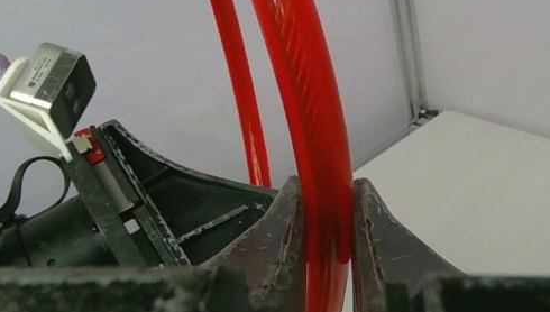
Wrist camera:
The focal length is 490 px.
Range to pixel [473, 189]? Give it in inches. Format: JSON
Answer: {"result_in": 27.4}
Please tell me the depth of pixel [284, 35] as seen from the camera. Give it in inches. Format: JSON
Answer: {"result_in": 4.0}
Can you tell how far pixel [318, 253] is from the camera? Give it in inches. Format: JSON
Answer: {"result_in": 4.7}
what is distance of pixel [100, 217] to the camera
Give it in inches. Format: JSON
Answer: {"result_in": 9.4}
